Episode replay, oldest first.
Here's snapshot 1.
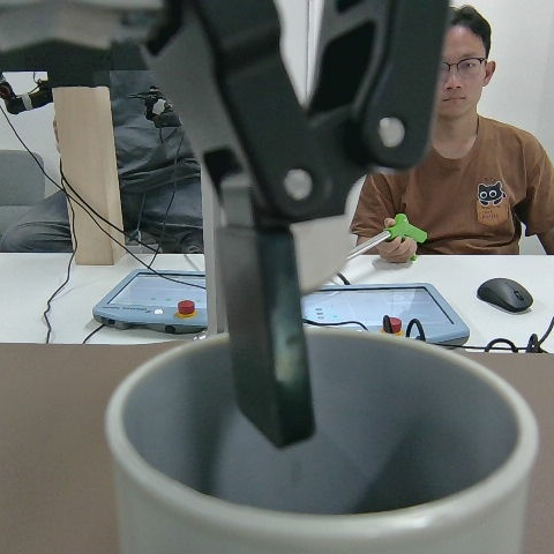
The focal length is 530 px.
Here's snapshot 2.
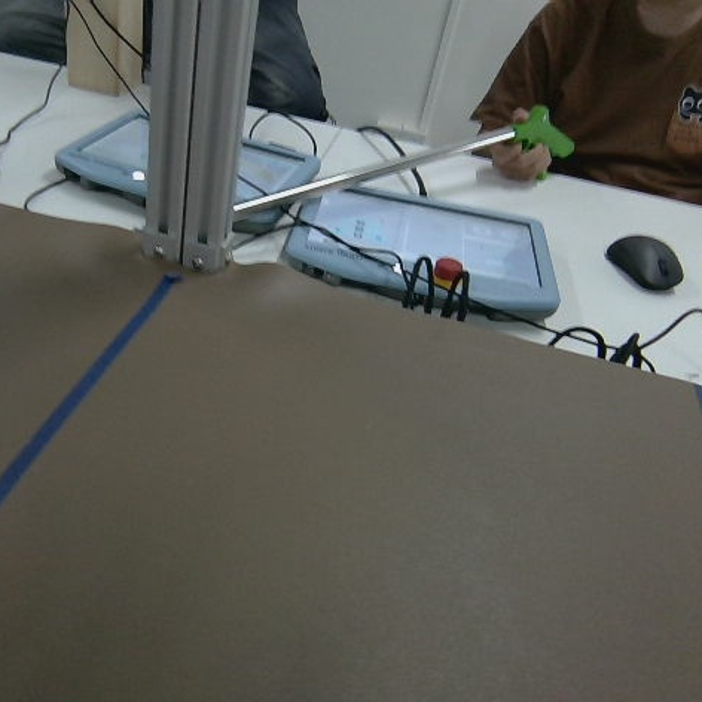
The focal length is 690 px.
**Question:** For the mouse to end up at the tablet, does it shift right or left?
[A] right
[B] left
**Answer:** B

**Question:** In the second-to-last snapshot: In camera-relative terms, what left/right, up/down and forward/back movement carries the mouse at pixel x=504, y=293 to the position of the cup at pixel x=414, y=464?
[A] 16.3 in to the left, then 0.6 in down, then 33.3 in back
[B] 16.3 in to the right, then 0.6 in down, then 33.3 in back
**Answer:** A

